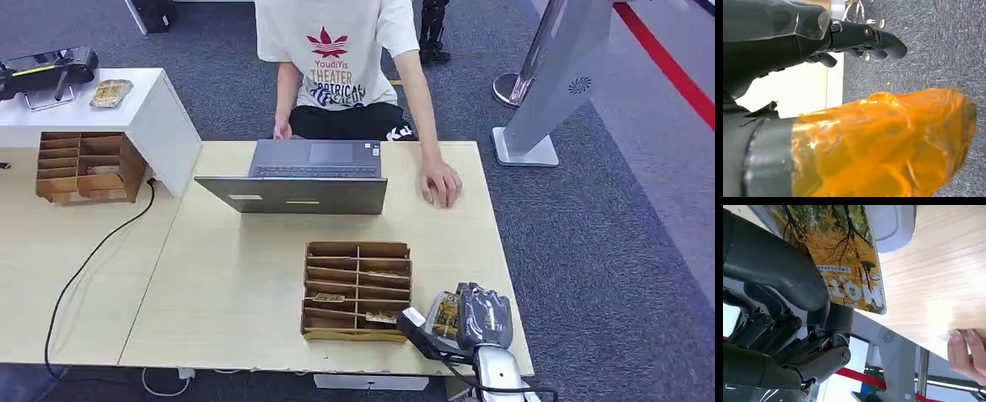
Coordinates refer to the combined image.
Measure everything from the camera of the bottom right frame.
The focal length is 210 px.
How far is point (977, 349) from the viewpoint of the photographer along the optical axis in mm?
320

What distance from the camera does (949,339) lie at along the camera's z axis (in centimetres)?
35.6

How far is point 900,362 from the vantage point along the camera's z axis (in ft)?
4.270

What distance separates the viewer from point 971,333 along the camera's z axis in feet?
1.060

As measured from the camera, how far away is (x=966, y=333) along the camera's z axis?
332 mm

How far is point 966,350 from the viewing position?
0.334m

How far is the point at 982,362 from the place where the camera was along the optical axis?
1.035 ft
